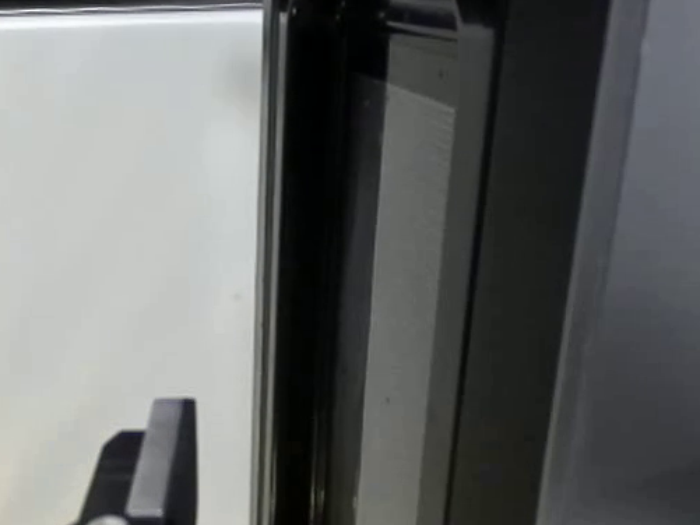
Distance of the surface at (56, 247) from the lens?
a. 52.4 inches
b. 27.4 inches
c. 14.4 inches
c. 14.4 inches
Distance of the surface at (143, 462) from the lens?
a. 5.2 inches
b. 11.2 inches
a. 5.2 inches
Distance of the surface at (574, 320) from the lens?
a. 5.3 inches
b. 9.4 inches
a. 5.3 inches
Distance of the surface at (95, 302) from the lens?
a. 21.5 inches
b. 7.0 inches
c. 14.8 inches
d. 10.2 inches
c. 14.8 inches
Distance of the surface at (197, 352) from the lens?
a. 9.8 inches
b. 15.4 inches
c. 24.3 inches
b. 15.4 inches
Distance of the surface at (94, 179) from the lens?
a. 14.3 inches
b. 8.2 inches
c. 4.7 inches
a. 14.3 inches
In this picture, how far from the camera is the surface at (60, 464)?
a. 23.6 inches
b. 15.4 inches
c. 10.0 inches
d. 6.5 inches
b. 15.4 inches
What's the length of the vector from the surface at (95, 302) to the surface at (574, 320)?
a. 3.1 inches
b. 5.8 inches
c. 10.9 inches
c. 10.9 inches
